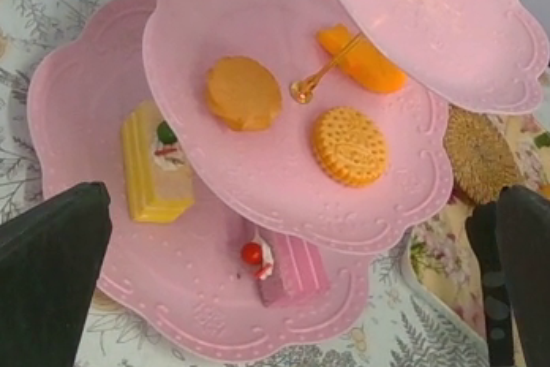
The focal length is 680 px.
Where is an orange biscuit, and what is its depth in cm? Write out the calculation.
Pixel: (242, 86)
Edge pixels: (206, 94), (280, 94)
Apparent size = 280 - 206 = 74 px
Actual size ≈ 3.9 cm
Distance from the camera = focal length × actual size / apparent size = 680 × 3.9 / 74 = 35.8 cm
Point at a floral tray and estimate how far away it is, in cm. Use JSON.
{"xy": [441, 276], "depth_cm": 53.5}
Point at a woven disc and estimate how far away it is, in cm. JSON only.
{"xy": [479, 154], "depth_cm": 62.6}
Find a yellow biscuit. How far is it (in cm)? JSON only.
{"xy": [350, 138], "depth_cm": 38.0}
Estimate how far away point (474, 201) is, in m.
0.61
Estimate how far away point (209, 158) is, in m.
0.32
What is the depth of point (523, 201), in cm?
13.4
